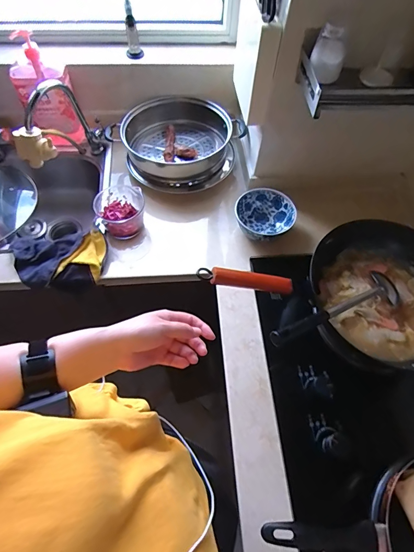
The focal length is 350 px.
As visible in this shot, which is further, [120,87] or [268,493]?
[120,87]

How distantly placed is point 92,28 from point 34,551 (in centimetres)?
113.1

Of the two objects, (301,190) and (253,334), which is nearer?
(253,334)

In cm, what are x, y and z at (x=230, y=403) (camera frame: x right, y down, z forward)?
(4.5, 24.7, 67.5)

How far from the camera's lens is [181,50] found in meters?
0.93

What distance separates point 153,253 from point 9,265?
379 millimetres

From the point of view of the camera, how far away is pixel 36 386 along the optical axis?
0.39m

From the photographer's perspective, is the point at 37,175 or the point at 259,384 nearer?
the point at 259,384

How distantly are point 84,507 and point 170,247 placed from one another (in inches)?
35.57

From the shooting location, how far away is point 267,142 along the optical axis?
81.9 centimetres

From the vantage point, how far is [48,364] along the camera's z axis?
0.39 meters

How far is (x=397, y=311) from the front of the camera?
0.69 m

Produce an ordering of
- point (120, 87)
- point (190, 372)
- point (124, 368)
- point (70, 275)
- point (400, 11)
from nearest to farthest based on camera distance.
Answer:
point (124, 368) → point (400, 11) → point (70, 275) → point (120, 87) → point (190, 372)

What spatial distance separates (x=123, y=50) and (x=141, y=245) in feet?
1.72

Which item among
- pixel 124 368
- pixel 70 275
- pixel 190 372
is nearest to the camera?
pixel 124 368

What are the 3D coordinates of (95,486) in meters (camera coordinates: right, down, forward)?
(-0.085, 0.161, 0.266)

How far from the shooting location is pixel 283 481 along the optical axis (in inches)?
23.83

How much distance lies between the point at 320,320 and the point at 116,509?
1.407 feet

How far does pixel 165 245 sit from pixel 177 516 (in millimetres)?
818

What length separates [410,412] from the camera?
35.61 inches

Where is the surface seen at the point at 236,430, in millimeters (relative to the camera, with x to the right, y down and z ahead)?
(55, 290, 652)

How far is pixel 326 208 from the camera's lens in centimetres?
100.1

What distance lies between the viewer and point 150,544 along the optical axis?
0.30 metres
